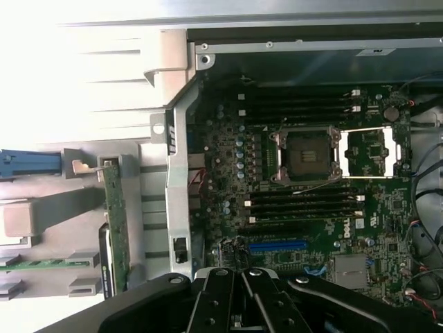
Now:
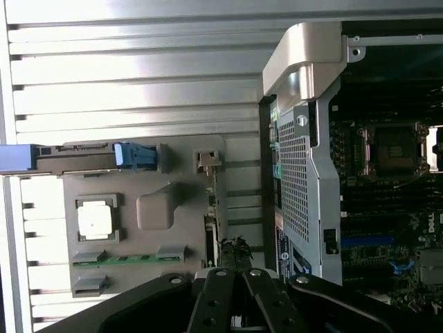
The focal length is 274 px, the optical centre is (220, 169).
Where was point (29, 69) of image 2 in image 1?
out of view
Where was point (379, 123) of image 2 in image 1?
[292, 128]
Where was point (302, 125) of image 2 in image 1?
[158, 133]
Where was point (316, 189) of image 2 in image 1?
[167, 198]
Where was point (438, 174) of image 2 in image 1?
[352, 179]
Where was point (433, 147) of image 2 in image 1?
[345, 152]
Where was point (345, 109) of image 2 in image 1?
[256, 113]
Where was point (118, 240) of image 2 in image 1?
[30, 245]
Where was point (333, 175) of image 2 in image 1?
[183, 183]
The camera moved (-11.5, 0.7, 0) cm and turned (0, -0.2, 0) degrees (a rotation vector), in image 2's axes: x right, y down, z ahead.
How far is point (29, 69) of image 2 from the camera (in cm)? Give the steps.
Same point in image 1: out of view, so can't triangulate
Estimated depth ≈ 36.7 cm
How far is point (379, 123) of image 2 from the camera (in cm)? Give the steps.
Same point in image 1: (292, 128)
Lens distortion: small
Without the rotation = (292, 128) rotated by (0, 0.2, 0) degrees = (293, 128)
Shift in x = 293 - 379 = -86 px
Pixels from centre = 293 - 220 = 73 px
Depth = (focal length · move right - pixels from centre · move ahead) / shift = (274 · (-11.5) - 73 · 0) / (-86) = (-3151 - 0) / (-86) = -3151 / (-86) = 36.6 cm
